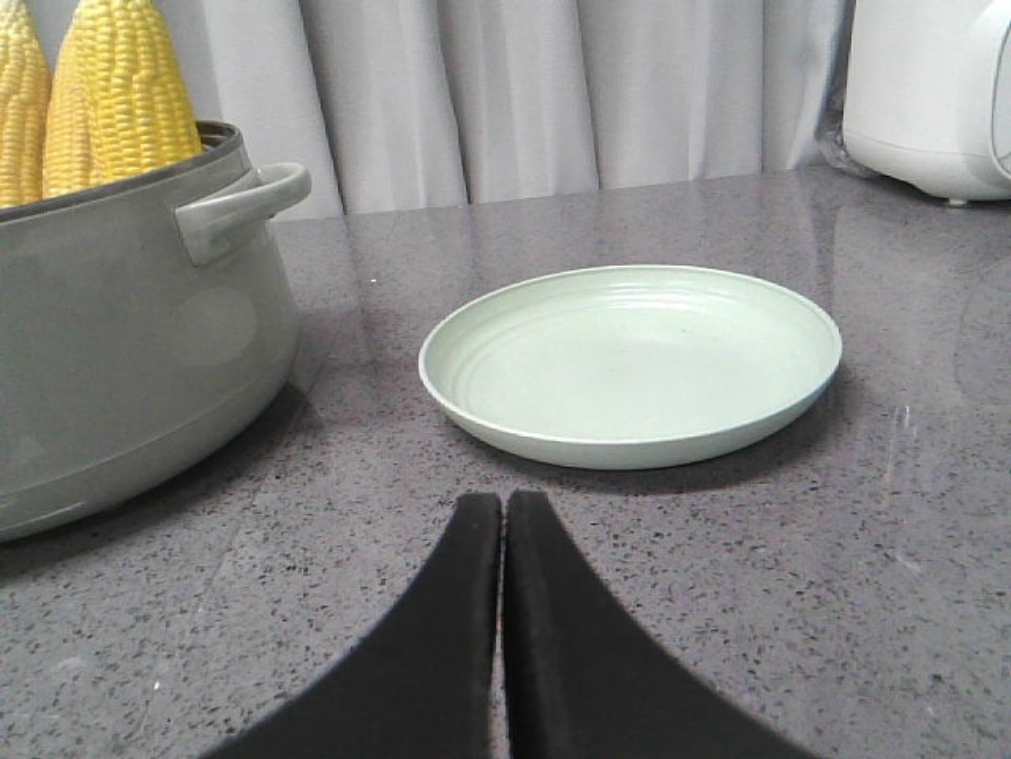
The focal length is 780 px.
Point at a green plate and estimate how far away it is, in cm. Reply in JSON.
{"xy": [632, 361], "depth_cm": 40.4}
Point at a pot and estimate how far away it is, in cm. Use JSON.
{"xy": [128, 364], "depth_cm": 30.2}
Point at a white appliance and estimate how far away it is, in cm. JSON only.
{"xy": [932, 87], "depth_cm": 55.3}
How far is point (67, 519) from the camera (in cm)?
31.3
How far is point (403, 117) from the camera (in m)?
0.741
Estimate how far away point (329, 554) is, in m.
0.299
